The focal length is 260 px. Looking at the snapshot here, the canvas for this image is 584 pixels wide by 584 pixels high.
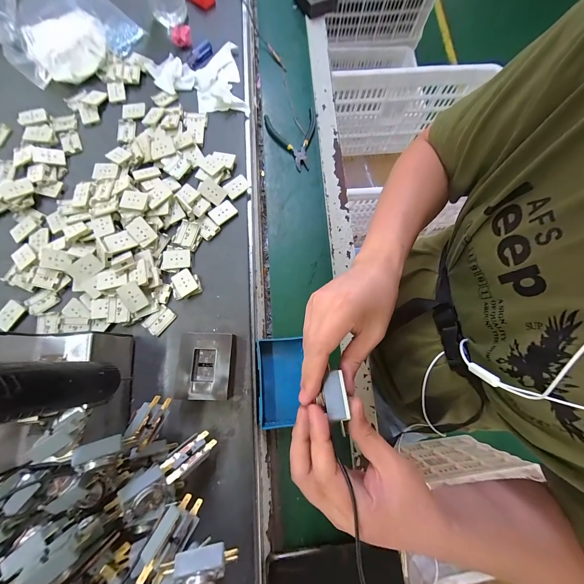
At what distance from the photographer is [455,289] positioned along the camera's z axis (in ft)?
0.99

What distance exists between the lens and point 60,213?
382mm

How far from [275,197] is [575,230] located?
0.36 meters

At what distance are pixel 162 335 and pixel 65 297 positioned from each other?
0.492 ft

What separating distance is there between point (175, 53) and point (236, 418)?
607mm

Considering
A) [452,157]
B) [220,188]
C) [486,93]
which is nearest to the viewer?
[486,93]

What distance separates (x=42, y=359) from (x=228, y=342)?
18.8cm

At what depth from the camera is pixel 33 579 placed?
19.3 centimetres

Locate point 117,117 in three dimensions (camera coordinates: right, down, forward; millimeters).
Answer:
(-293, -293, 434)

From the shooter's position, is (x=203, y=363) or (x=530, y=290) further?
(x=203, y=363)

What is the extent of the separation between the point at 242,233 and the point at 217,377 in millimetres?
212

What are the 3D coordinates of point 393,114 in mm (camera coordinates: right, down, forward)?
(312, -547, 799)

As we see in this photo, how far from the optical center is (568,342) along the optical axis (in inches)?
7.61

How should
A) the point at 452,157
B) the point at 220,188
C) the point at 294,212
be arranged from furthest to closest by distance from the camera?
the point at 294,212 → the point at 220,188 → the point at 452,157

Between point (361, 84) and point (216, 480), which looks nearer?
point (216, 480)

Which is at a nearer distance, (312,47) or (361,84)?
(312,47)

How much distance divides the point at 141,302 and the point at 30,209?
0.23 metres

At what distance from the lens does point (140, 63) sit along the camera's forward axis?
43.7 centimetres

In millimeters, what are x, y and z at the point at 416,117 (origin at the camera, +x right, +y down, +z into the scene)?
(391, -551, 814)

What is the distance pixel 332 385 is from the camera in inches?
8.29

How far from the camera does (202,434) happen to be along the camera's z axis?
0.32m

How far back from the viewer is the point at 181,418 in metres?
0.33

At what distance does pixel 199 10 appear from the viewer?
0.47 meters
